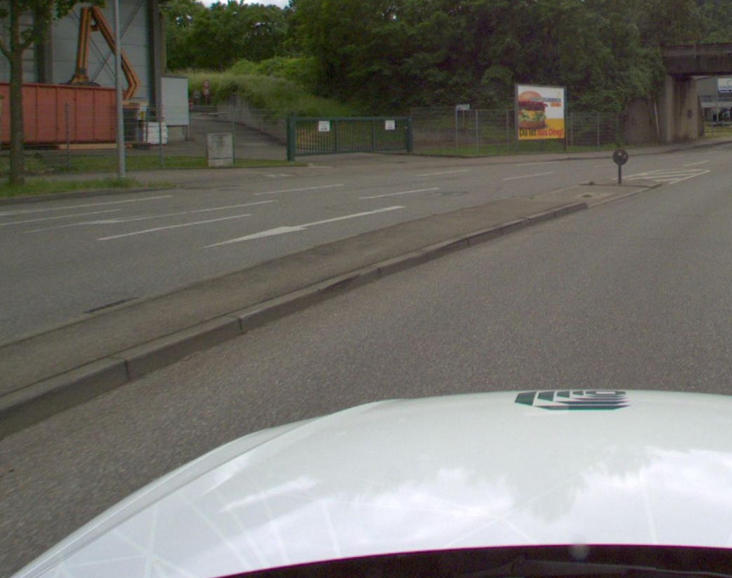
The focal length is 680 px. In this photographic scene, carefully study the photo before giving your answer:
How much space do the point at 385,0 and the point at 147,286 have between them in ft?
117

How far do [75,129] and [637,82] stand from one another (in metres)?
28.0

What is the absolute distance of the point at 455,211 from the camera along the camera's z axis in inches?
453

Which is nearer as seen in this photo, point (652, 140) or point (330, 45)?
point (652, 140)

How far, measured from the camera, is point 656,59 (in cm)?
3793

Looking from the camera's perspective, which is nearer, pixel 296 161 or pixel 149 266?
pixel 149 266

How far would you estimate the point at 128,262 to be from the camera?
362 inches

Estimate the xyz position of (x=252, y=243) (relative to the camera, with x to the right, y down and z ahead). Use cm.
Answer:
(-142, -64, 1006)

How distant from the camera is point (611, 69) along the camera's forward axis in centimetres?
3764

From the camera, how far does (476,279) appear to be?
23.3ft

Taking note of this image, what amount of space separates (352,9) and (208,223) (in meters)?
33.3

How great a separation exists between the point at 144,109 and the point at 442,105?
16014 mm

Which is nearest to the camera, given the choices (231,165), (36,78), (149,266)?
(149,266)

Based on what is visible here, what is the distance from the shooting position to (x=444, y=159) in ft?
94.9

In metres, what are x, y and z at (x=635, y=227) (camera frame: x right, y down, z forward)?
(4.10, -0.81, 9.93)

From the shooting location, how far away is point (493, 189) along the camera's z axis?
1630 cm

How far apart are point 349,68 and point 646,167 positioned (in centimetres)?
2725

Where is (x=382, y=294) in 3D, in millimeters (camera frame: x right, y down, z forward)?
(192, 53, 6651)

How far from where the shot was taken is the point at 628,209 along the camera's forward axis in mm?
11984

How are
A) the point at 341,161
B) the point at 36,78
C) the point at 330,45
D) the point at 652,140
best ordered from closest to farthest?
the point at 341,161 < the point at 36,78 < the point at 652,140 < the point at 330,45

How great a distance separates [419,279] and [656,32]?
47.0 m

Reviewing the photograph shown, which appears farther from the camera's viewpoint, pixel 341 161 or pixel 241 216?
pixel 341 161

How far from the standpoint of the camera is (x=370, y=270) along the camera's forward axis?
7.30 metres
